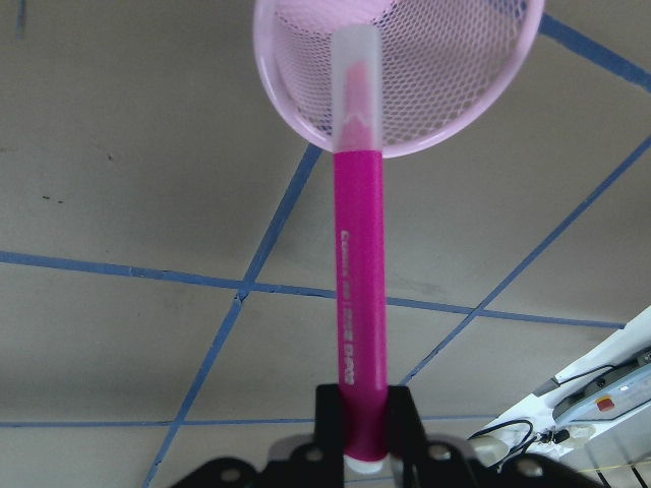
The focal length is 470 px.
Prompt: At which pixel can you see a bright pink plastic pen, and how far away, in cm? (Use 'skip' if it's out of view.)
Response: x=358, y=306, 13.8cm

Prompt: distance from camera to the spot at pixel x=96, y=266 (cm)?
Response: 32.0

